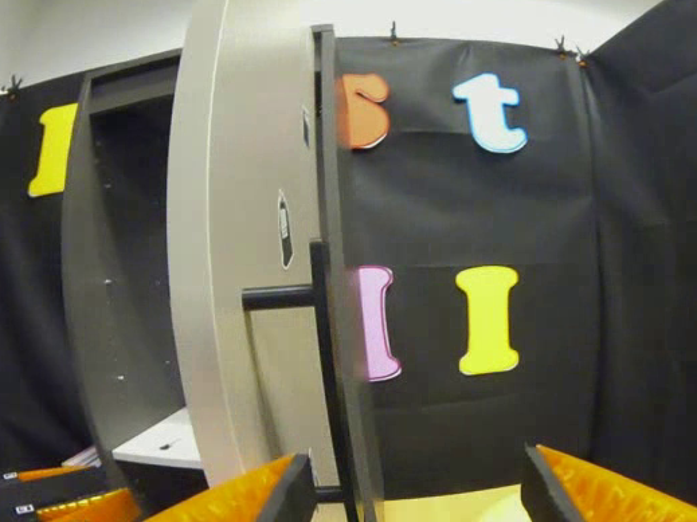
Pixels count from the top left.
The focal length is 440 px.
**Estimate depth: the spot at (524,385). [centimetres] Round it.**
106 cm

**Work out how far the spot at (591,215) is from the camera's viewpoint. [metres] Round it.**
1.08 m

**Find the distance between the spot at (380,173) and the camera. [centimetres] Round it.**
108 cm

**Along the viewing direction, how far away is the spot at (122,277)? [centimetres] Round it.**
64 cm

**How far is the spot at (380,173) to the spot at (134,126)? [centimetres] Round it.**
62 cm

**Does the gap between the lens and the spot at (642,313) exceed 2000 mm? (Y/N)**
N

